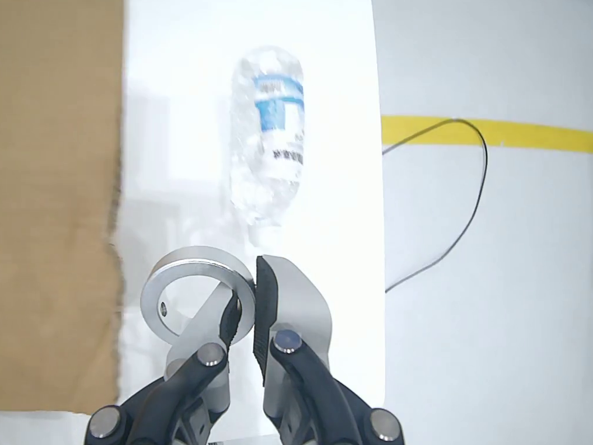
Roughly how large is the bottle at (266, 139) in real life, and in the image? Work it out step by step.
Physical size ≈ 18.0 cm
Edge pixels: (265, 241), (268, 47)
Size in pixels = √((268 − 265)² + (241 − 47)²) = 194 px
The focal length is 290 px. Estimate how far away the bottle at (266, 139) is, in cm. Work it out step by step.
Distance from the camera = focal length × physical size ÷ size in pixels = 290 × 18.0 ÷ 194 = 26.9 cm
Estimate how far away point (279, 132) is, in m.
0.253
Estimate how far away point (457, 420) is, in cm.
101.4
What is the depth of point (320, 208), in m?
0.328
